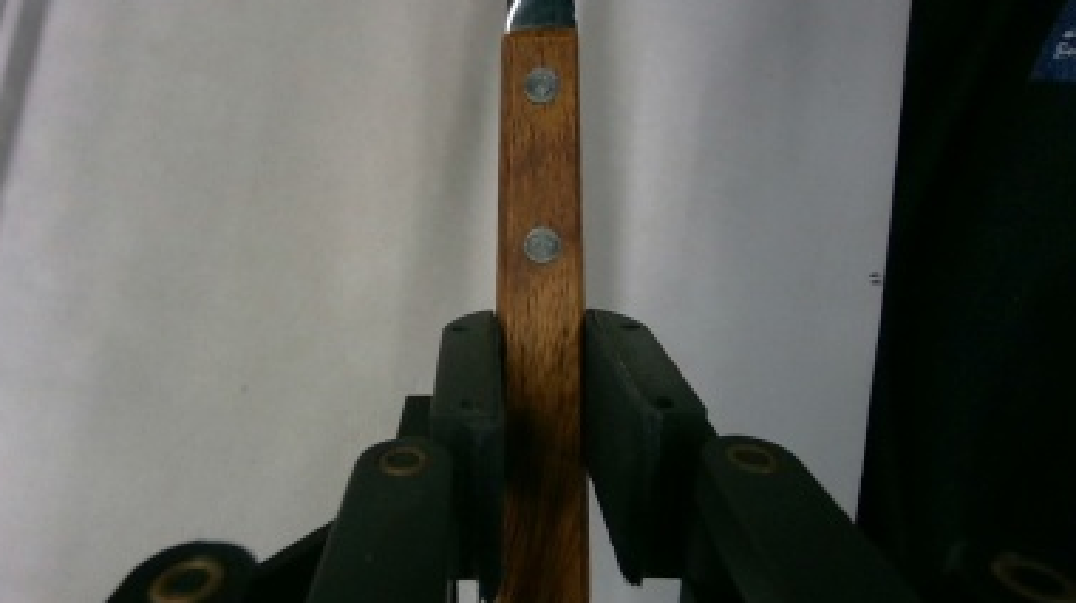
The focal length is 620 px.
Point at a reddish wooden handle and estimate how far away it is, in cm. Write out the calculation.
Pixel: (542, 293)
Edges: (499, 322), (581, 322)
Apparent size = 581 - 499 = 82 px
Actual size ~ 1.2 cm
Depth = focal length * actual size / apparent size = 620 * 1.2 / 82 = 9.1 cm
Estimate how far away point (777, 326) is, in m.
0.142
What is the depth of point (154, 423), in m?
0.148
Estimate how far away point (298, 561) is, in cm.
6.2
